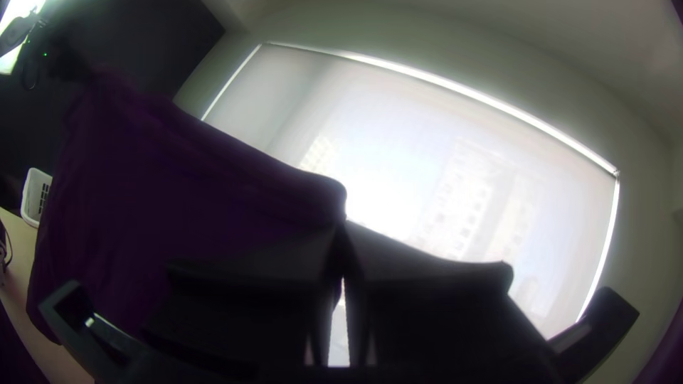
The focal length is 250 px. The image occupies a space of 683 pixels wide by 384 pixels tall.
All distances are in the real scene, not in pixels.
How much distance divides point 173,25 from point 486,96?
1.938m

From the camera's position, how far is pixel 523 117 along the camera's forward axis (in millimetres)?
683

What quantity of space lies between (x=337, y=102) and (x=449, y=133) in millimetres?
442

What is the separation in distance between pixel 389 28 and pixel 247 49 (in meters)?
0.852

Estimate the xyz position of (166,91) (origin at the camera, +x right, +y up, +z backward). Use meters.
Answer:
(-1.278, 0.520, -1.379)

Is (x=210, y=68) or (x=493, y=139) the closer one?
(x=493, y=139)

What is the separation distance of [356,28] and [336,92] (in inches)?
15.90

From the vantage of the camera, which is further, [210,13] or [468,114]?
[210,13]

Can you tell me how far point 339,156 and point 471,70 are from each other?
613 mm

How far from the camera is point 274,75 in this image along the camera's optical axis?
112.1 centimetres

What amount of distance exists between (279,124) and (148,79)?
1.201m

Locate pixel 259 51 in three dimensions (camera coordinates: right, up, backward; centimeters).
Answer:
(-48.2, 64.7, -125.7)

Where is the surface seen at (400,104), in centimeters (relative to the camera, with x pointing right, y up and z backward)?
(21.4, 21.3, -86.1)

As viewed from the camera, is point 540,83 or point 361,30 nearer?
point 540,83

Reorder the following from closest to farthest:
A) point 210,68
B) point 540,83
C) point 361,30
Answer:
point 540,83
point 361,30
point 210,68

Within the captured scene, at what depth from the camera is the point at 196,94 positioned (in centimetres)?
130.0

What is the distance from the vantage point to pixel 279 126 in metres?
0.983

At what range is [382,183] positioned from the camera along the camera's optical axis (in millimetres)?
775

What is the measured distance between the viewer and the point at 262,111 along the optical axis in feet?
3.447

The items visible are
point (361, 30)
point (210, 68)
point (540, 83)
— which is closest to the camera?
point (540, 83)

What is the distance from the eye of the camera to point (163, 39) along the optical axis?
1.211 m

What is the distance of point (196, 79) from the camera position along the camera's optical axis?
54.60 inches

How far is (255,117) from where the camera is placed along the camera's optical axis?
1050 millimetres
